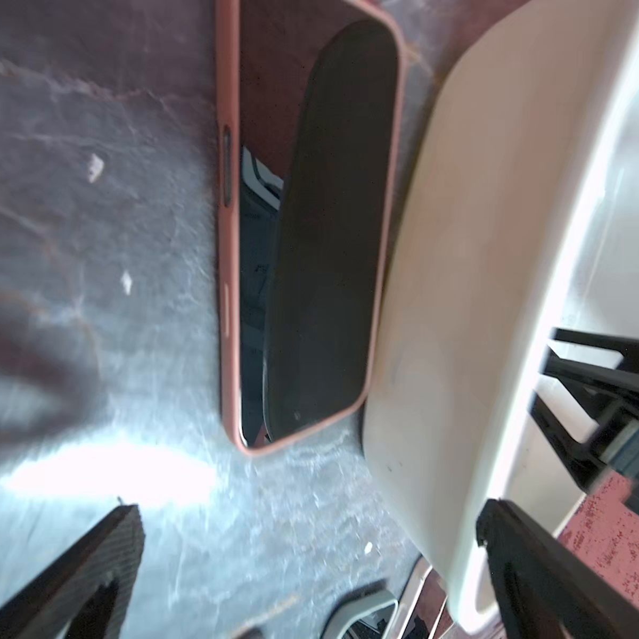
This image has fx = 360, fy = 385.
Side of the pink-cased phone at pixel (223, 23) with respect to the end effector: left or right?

left

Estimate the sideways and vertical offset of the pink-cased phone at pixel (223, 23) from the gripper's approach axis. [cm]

left: 2.5; up: 11.1

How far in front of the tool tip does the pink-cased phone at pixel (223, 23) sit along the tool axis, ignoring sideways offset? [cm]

6.0

